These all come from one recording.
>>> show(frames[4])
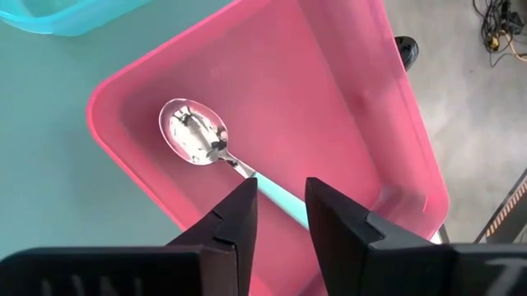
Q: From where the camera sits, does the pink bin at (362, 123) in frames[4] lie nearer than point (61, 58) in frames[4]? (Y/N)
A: N
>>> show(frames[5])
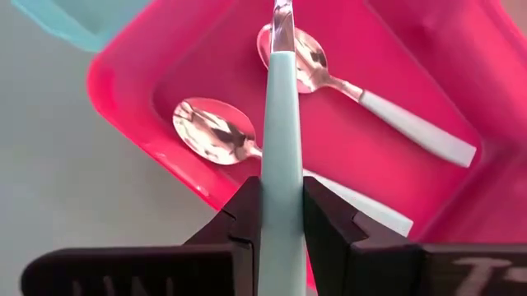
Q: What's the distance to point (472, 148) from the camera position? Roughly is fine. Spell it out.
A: two hundred twenty millimetres
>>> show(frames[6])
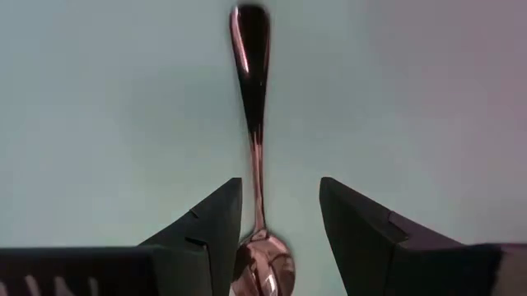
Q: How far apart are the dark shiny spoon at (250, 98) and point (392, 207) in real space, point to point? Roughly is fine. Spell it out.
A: ninety-nine millimetres
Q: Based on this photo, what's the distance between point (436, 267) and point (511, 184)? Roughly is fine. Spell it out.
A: one hundred forty-two millimetres
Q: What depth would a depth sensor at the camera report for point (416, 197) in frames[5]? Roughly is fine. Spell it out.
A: two hundred twenty-one millimetres
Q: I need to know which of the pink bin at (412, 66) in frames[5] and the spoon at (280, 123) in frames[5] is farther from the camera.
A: the pink bin
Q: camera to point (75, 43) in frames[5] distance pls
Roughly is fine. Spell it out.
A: one hundred seventy-one millimetres
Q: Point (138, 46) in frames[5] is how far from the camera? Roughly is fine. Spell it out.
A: one hundred thirty-nine millimetres
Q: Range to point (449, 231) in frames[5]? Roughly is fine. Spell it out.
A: two hundred eleven millimetres
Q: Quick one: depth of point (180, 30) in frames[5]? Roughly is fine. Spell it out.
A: one hundred sixty-two millimetres
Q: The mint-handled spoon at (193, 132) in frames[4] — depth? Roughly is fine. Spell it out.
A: one hundred seventy-nine millimetres
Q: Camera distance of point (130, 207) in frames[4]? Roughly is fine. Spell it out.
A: one hundred eighty-three millimetres
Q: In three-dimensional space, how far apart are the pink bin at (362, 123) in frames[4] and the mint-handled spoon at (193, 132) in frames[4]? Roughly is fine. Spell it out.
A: one hundred seventy-two millimetres
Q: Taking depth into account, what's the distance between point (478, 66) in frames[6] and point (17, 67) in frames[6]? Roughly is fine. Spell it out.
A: two hundred four millimetres
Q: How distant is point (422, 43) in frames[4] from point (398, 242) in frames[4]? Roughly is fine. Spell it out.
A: one thousand nine hundred ninety-two millimetres
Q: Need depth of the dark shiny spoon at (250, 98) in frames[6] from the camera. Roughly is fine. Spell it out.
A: one hundred twenty-two millimetres
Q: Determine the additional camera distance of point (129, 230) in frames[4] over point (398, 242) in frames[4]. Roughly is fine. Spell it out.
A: one hundred twenty-four millimetres
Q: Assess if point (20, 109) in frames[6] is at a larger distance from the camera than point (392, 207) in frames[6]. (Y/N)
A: N
